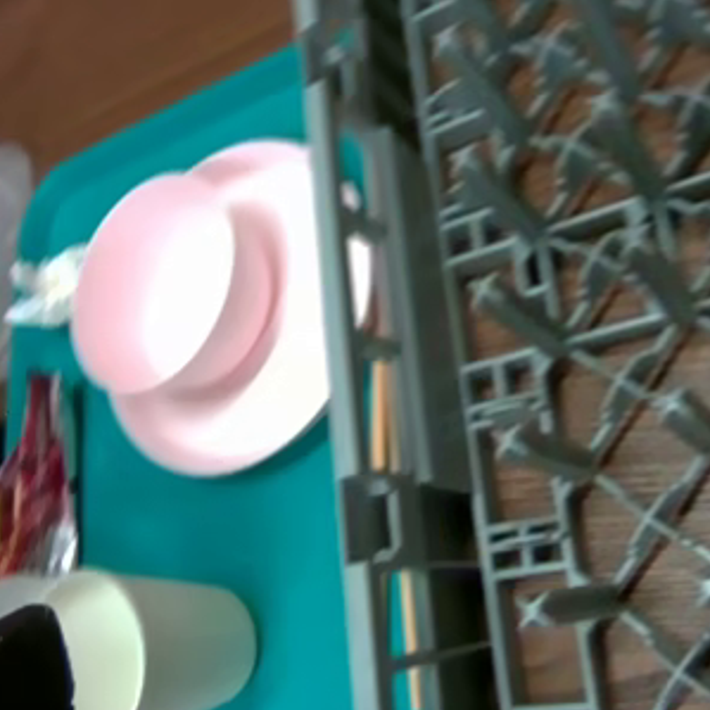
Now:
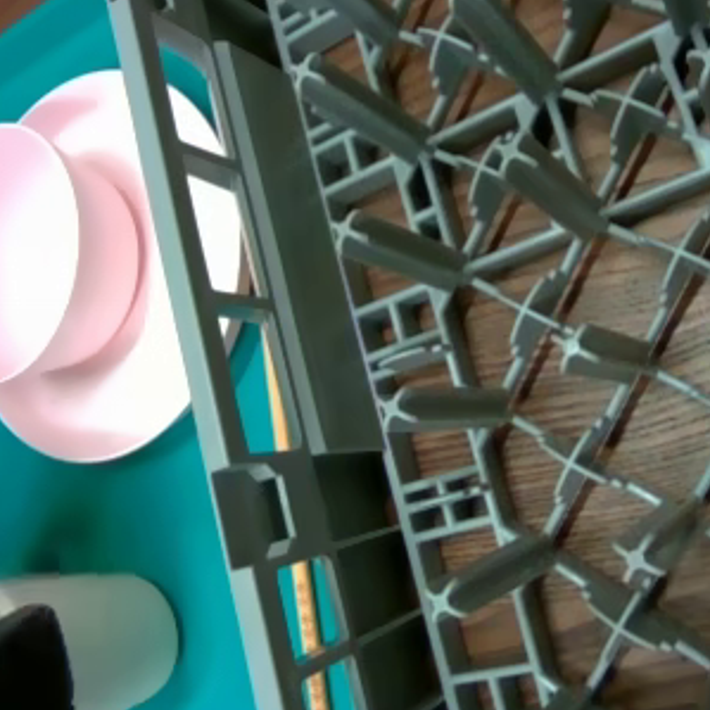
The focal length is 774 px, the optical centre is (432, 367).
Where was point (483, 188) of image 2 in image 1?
[594, 272]
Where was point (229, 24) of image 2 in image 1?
[388, 115]
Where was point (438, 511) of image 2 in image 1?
[516, 553]
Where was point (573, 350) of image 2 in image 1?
[672, 405]
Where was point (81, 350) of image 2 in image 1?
[210, 374]
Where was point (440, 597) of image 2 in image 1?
[530, 606]
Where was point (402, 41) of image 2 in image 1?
[530, 145]
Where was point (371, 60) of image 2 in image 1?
[502, 157]
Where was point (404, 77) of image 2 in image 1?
[530, 175]
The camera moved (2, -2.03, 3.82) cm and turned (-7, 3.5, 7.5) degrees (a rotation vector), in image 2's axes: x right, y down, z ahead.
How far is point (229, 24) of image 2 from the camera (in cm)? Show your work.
Same point in image 1: (388, 115)
Lens distortion: small
Without the rotation = (388, 115) rotated by (7, -3.5, -7.5) degrees = (296, 15)
Shift in x = 296 − 229 = 67 px
Pixels from centre = 296 − 432 = -136 px
Depth = (focal length × move right − pixels from centre × move ahead) ÷ shift = (774 × 2 − (-136) × 3.82) ÷ 67 = (1548 − (-519.52)) ÷ 67 = 2067.52 ÷ 67 = 30.9 cm
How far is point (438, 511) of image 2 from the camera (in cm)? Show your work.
Same point in image 1: (516, 553)
Lens distortion: small
Without the rotation = (516, 553) rotated by (7, -3.5, -7.5) degrees = (484, 446)
Shift in y = 446 − 511 = -65 px
Pixels from centre = 446 − 367 = 79 px
Depth = (focal length × move down − pixels from centre × move ahead) ÷ shift = (774 × (-2.03) − 79 × 3.82) ÷ (-65) = (-1571.22 − 301.78) ÷ (-65) = -1873 ÷ (-65) = 28.8 cm
